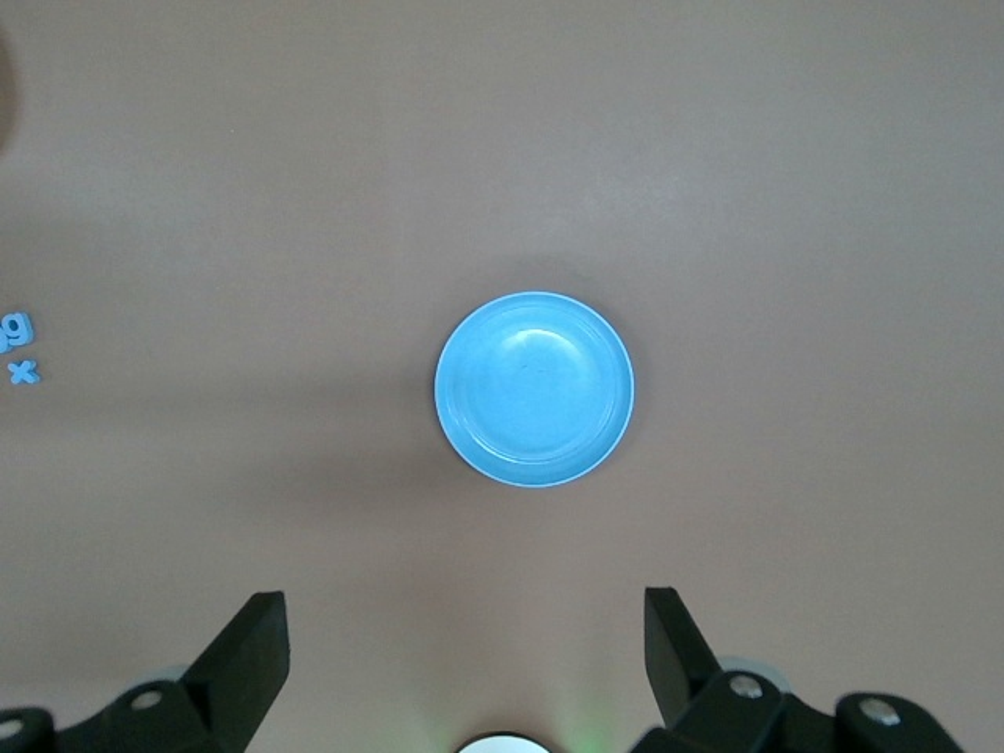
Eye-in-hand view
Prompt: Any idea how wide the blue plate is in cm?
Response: 19.5 cm

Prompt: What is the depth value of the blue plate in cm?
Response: 61.9 cm

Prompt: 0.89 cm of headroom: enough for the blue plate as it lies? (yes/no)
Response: no

